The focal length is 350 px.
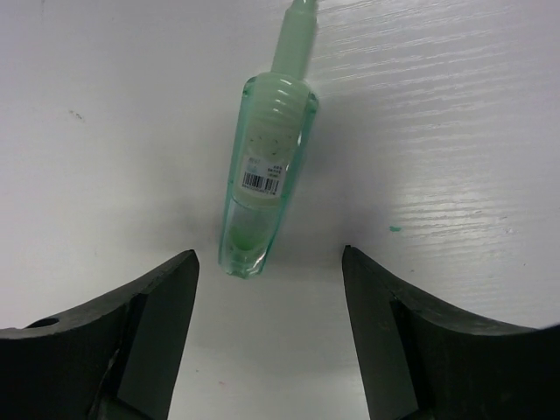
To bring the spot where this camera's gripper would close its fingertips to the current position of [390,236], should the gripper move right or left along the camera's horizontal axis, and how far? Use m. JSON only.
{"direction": "right", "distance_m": 0.052}

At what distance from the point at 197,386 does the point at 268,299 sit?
81mm

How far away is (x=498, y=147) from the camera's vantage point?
12.7cm

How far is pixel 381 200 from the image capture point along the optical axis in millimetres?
142

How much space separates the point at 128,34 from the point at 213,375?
17.6 centimetres

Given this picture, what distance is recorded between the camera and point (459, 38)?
11.5cm

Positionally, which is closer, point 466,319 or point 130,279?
point 466,319

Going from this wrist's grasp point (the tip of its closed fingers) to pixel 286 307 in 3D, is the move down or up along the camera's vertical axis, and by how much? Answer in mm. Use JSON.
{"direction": "down", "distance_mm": 28}

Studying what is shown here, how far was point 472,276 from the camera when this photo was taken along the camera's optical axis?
0.15 metres

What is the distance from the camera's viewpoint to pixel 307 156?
0.14 m

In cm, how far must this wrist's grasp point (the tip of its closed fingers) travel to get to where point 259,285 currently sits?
2.5

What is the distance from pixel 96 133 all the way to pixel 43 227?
6.3 centimetres

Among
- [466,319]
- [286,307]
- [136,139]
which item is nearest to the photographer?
[466,319]

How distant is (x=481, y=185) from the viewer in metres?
0.13

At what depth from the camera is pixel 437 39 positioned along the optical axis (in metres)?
0.12

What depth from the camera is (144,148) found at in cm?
14.8

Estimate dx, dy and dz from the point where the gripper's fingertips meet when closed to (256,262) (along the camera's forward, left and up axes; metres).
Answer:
(0.001, 0.006, -0.002)

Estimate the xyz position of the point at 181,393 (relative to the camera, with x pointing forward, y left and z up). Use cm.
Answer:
(20.8, 6.1, -11.0)

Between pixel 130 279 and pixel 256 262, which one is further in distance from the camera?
pixel 130 279

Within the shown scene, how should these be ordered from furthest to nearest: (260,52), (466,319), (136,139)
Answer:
(136,139) → (260,52) → (466,319)

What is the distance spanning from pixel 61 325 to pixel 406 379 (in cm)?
7.4

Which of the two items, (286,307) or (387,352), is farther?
(286,307)

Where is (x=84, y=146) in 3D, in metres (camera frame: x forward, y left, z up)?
(0.152, 0.088, 0.029)

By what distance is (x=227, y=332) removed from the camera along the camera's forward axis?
0.599 ft

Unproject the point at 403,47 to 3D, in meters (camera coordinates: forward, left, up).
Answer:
(0.119, -0.042, 0.057)

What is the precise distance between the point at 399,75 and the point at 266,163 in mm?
57

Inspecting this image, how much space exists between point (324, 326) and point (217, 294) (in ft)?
0.18
